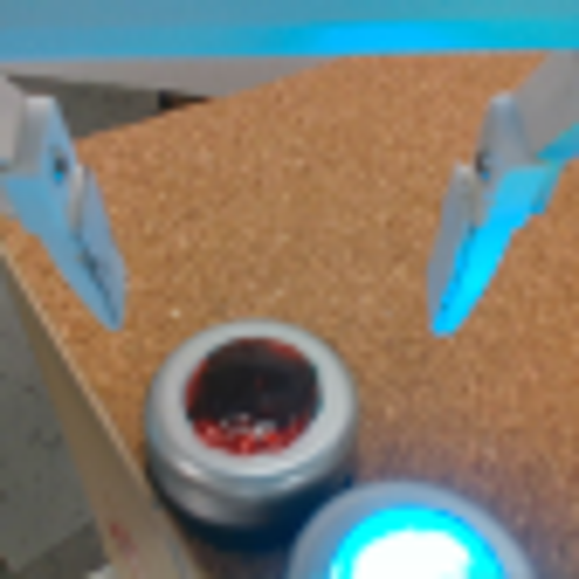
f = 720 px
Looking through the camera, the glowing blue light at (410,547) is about 19 cm away.
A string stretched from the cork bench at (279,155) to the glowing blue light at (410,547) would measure 24 cm.
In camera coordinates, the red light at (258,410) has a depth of 22 cm.
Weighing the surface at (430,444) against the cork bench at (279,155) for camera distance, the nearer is the surface at (430,444).
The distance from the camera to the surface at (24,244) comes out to 33 cm.
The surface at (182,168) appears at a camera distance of 37 cm.
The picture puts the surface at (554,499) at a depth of 25 cm.
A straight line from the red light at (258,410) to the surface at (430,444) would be 7 cm long.
